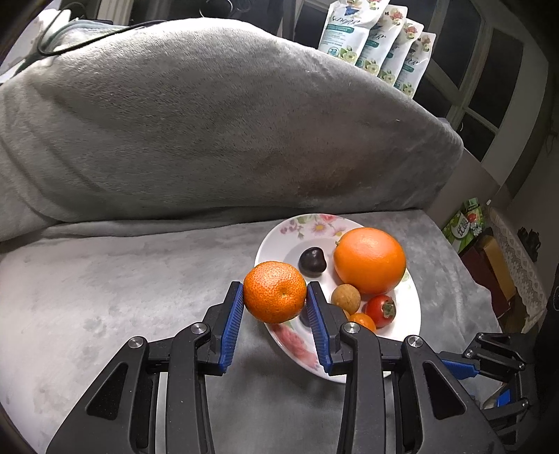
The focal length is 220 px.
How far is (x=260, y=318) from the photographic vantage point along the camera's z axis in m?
0.112

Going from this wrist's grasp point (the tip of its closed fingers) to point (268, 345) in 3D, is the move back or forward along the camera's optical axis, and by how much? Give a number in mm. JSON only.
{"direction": "forward", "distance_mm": 26}

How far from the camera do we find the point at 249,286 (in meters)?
0.112

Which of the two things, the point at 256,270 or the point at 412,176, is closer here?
the point at 256,270

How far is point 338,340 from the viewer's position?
0.239 feet

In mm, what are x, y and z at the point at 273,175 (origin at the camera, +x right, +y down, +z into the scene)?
(-2, -54, 199)

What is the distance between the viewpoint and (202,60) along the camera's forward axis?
105 millimetres

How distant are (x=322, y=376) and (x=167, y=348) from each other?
0.342ft

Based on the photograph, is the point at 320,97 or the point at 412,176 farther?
the point at 412,176

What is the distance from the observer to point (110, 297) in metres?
0.141

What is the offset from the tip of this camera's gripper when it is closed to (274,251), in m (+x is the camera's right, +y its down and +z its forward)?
(0.000, -0.017, 0.064)

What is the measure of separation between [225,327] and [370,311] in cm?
14.8

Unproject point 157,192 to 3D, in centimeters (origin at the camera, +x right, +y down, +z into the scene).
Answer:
(-10.6, -3.6, 17.1)

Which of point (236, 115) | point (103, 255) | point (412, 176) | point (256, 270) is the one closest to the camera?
point (256, 270)

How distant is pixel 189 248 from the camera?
0.655ft

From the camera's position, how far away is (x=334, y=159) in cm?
21.4

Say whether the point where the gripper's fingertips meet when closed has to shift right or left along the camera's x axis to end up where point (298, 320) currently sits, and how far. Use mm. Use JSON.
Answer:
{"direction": "right", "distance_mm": 19}

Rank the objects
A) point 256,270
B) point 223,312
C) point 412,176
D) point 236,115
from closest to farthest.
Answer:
1. point 223,312
2. point 256,270
3. point 236,115
4. point 412,176

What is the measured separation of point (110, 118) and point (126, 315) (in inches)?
6.10

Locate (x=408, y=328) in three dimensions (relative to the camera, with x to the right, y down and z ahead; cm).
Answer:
(13.2, 9.6, 16.7)

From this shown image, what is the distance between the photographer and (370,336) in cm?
7.0

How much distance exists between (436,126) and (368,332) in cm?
33.6

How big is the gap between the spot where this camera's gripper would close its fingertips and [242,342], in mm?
63

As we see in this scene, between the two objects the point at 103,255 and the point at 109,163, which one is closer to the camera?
the point at 109,163

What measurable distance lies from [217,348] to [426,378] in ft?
0.262

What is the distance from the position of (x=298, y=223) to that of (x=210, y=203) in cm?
9.3

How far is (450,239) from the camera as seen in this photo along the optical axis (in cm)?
59.4
